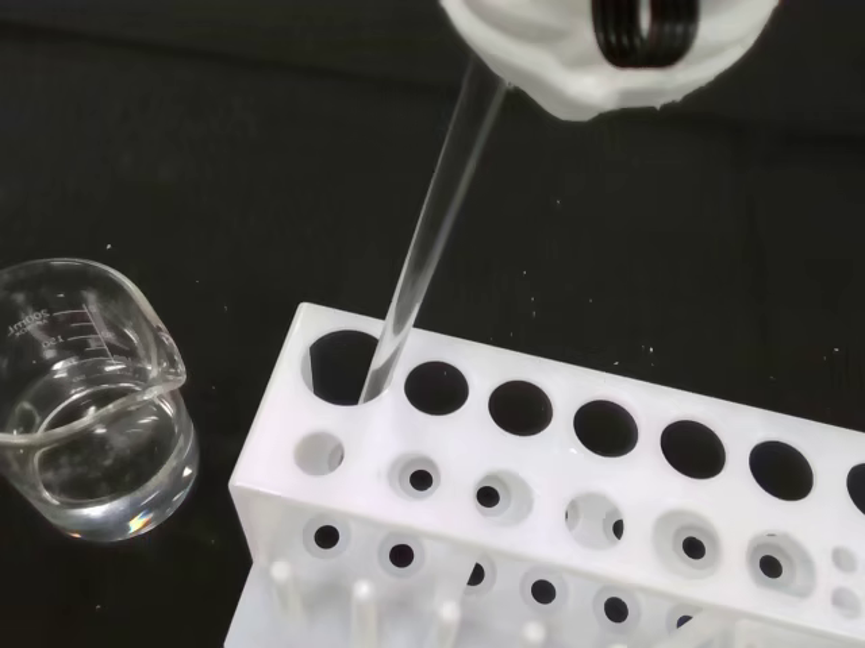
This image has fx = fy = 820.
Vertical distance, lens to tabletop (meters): 0.331
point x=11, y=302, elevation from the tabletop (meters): 0.089
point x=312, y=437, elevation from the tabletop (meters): 0.087
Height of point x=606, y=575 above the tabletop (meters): 0.087
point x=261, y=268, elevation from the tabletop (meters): 0.000
